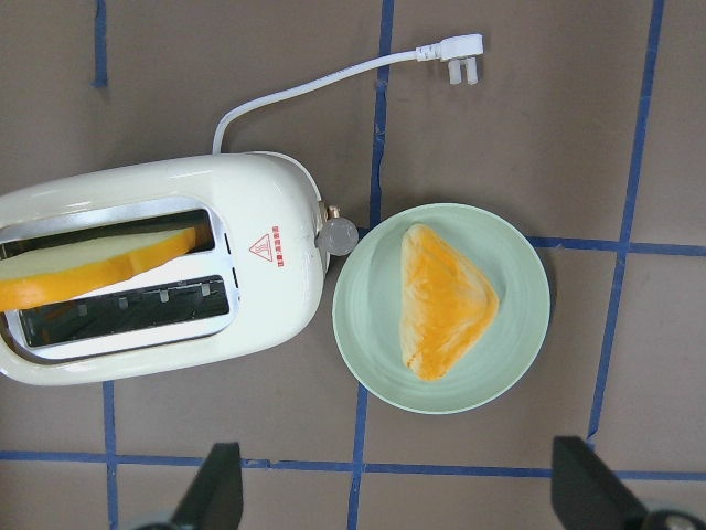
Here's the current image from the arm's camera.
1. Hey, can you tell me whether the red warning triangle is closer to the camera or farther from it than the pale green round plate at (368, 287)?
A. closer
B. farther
A
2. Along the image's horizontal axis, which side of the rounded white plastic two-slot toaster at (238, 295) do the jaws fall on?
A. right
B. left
A
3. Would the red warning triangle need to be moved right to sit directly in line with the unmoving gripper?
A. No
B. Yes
B
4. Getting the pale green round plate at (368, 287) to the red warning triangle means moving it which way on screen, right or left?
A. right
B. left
B
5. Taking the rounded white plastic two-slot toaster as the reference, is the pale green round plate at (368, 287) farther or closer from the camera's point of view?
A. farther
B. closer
A
